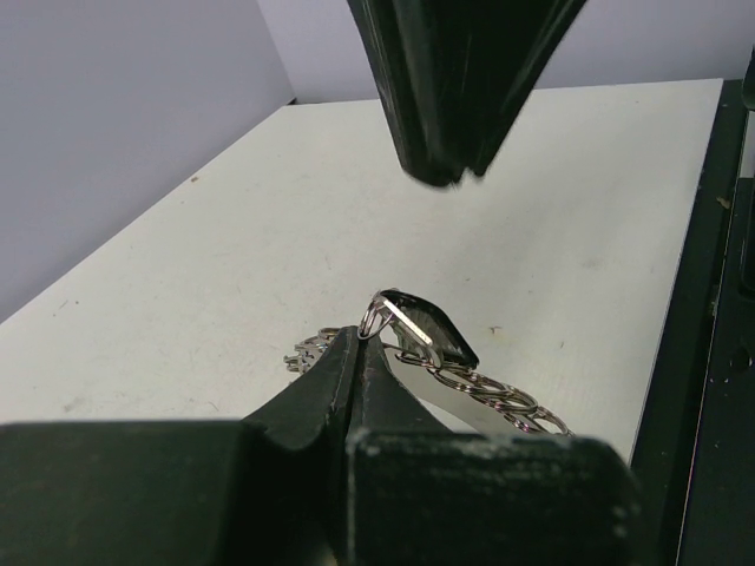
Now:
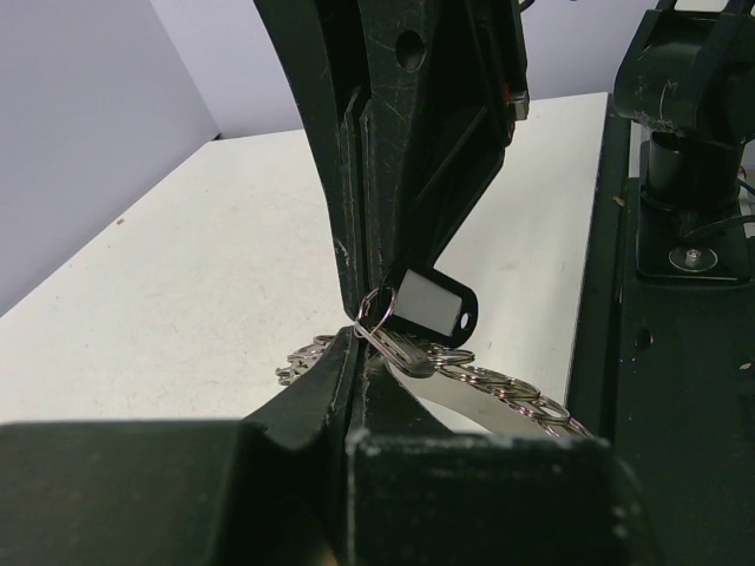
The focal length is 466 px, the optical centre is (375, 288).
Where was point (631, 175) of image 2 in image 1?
[743, 175]
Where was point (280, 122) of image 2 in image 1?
[358, 90]
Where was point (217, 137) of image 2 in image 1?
[293, 102]
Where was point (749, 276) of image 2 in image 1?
out of view
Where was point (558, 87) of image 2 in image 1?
[663, 71]
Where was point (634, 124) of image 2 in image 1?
[752, 114]
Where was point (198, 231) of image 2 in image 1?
[268, 195]
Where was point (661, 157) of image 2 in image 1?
out of view
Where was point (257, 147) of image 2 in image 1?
[332, 115]
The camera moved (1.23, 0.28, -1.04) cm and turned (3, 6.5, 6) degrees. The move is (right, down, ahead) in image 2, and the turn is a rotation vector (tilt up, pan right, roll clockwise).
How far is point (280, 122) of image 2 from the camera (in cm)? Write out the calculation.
In image 1: (358, 90)
Lens distortion: small
Without the rotation = (358, 90) rotated by (-3, -6.5, -6) degrees = (286, 121)
Shift in x = 286 - 280 = 6 px, too small to triangulate
Estimated depth ≈ 86.8 cm
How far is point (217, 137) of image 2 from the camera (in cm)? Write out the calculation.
In image 1: (293, 102)
Lens distortion: small
Without the rotation = (293, 102) rotated by (-3, -6.5, -6) degrees = (221, 137)
Shift in x = 221 - 217 = 4 px, too small to triangulate
Estimated depth ≈ 94.4 cm
